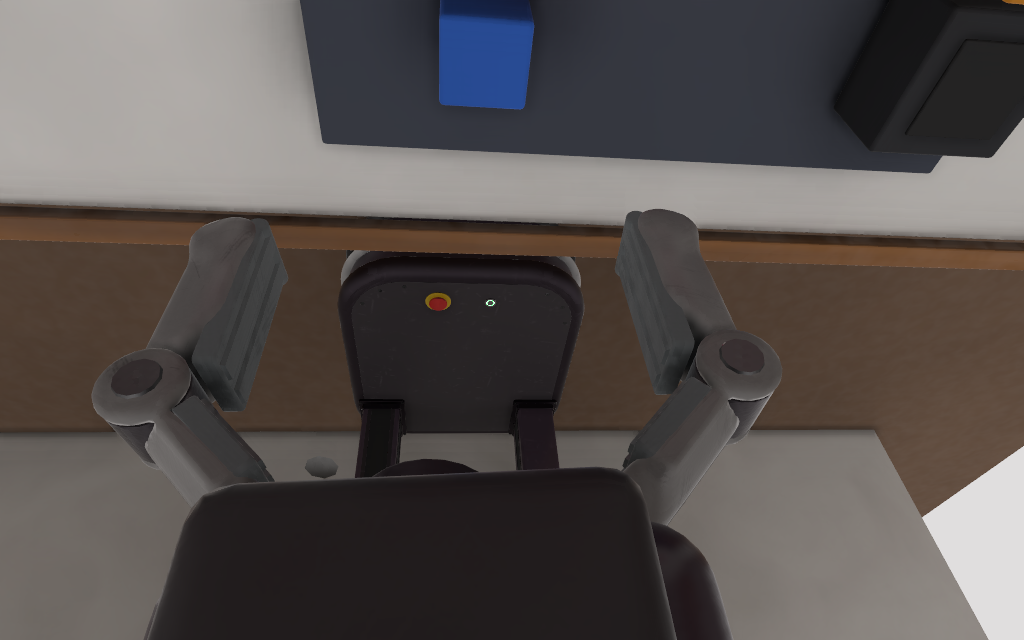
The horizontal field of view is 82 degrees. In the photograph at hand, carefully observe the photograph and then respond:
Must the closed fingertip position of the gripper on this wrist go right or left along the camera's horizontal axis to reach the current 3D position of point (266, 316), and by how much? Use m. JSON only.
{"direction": "left", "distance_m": 0.033}

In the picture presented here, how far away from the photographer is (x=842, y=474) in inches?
77.75

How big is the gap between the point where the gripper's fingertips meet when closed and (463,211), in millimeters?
287

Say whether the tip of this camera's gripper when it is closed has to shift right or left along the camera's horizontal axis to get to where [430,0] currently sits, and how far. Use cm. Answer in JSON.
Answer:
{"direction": "left", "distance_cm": 2.4}

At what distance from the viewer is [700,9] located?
0.27m

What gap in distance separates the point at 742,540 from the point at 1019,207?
62.46 inches

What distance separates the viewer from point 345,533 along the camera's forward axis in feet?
0.12

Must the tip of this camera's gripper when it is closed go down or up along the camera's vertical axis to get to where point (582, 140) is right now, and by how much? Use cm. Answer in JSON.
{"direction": "up", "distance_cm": 8.1}

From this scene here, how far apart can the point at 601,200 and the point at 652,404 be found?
159.5 cm

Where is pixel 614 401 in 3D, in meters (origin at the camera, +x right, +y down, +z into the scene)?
(0.327, 0.260, 1.877)

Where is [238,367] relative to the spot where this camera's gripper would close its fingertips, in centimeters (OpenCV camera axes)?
(-3.3, 2.3, -2.1)

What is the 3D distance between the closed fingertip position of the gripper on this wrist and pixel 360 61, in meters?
0.20

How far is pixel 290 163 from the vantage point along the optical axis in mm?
364

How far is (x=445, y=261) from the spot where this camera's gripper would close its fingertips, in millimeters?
957

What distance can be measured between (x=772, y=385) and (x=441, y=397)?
50.13 inches

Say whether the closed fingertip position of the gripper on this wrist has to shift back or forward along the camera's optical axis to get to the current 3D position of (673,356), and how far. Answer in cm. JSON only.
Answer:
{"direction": "back", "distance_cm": 2.3}

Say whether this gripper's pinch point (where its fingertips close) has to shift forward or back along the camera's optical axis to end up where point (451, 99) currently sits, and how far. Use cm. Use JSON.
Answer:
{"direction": "forward", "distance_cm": 12.4}

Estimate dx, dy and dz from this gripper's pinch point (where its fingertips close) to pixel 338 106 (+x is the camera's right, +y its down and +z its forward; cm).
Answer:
(-7.5, -9.2, 17.6)

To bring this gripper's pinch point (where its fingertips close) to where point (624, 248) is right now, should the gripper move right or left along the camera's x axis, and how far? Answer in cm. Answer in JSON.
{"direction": "right", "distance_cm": 3.4}

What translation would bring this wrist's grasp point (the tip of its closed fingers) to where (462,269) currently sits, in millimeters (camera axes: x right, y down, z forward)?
(-77, -76, 943)
